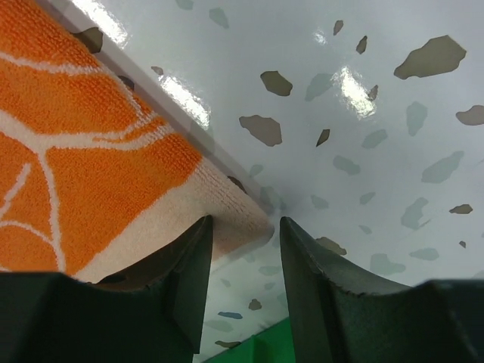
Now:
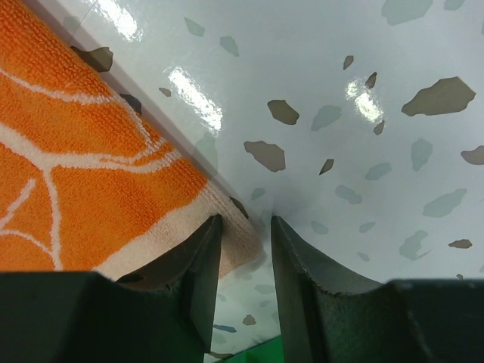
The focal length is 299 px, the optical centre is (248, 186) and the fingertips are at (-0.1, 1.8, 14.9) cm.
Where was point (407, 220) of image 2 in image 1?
[407, 188]
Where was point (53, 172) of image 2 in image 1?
[48, 154]
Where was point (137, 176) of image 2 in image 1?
[129, 155]
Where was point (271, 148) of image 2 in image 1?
[266, 122]
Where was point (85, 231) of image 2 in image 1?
[84, 216]
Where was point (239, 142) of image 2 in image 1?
[234, 118]
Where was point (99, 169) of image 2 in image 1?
[94, 148]
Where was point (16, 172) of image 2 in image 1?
[10, 158]
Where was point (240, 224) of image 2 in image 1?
[239, 203]
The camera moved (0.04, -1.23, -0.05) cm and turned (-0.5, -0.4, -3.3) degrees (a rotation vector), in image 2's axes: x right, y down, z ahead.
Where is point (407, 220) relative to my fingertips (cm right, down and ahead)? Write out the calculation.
In image 1: (407, 188)
Lens distortion: small
With the camera's turn undone = (407, 188) rotated by (0.5, 0.4, 3.3) degrees = (409, 195)
Parallax in y = 195 - 220 = -25 px
Pixels from centre = 195 - 186 = 9 px
Depth = (focal length * move down - pixels from centre * move ahead) / parallax = (299 * (-1.23) - 9 * (-0.05)) / (-25) = (-367.77 - (-0.45)) / (-25) = -367.32 / (-25) = 14.7 cm
Right of the camera ~ 8.0 cm
Down from the camera ~ 1.7 cm
Offset = (right, down, depth) - fingertips = (8.0, 1.7, 14.7) - (-0.1, 1.8, 14.9) = (8.1, -0.1, -0.2) cm
Would closing now pinch that exact spot? no
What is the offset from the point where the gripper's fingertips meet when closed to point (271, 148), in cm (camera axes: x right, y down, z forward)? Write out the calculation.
In image 1: (266, 122)
Lens distortion: small
With the camera's turn undone = (266, 122) rotated by (0.5, 0.4, 3.3) degrees = (272, 120)
Parallax in y = 120 - 148 = -28 px
Pixels from centre = 120 - 186 = -66 px
Depth = (focal length * move down - pixels from centre * move ahead) / parallax = (299 * (-1.23) - (-66) * (-0.05)) / (-28) = (-367.77 - 3.3) / (-28) = -371.07 / (-28) = 13.3 cm
Right of the camera = (x - centre x) * depth / focal length = (271 - 248) * 13.3 / 299 = 1.0 cm
Down from the camera = (y - centre y) * depth / focal length = (148 - 186) * 13.3 / 299 = -1.7 cm
Offset = (right, down, depth) - fingertips = (1.0, -1.7, 13.3) - (-0.1, 1.8, 14.9) = (1.1, -3.5, -1.6) cm
Would closing now pinch that exact spot? no
